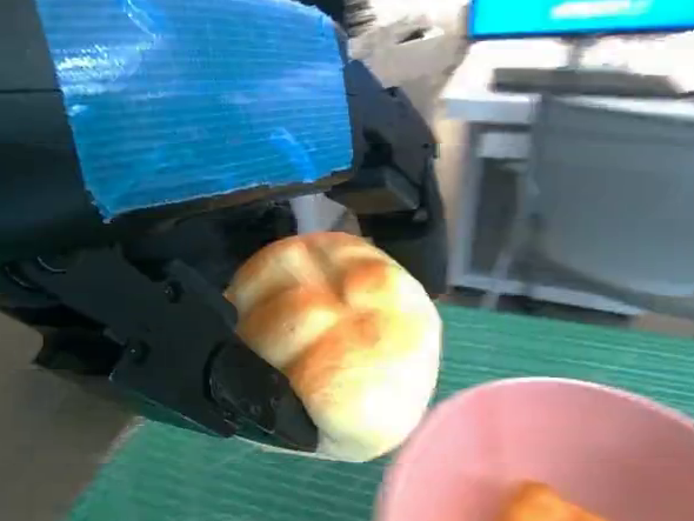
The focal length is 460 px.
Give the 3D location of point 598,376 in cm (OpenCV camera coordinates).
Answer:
(21.8, 10.1, 39.4)

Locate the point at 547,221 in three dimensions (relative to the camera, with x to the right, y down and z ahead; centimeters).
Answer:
(42.9, -8.3, 97.9)

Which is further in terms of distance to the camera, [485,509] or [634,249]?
[634,249]

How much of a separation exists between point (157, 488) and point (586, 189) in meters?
0.89

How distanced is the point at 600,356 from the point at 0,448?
1304 mm

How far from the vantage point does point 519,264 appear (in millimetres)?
1080

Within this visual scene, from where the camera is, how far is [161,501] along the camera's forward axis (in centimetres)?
30.1

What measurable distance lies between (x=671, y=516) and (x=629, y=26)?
105.9 cm

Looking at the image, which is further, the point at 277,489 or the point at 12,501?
the point at 12,501

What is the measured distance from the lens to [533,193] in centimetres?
95.7

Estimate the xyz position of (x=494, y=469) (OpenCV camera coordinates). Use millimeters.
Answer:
(88, 125, 272)

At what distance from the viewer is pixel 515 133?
3.349 feet

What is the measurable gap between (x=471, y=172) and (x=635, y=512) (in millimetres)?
1110

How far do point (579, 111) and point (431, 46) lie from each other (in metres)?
2.08

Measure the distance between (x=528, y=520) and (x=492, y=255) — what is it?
1.24 meters

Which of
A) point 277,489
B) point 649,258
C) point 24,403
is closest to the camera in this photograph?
point 277,489

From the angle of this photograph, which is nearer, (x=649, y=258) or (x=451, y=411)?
(x=451, y=411)

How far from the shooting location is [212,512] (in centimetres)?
29.5

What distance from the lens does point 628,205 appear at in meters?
0.88

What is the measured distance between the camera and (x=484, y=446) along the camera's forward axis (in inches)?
10.51

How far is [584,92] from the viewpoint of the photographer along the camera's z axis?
0.95 meters

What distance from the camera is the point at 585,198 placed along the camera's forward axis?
91.2 centimetres

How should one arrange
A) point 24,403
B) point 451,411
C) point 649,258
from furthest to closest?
point 24,403 → point 649,258 → point 451,411
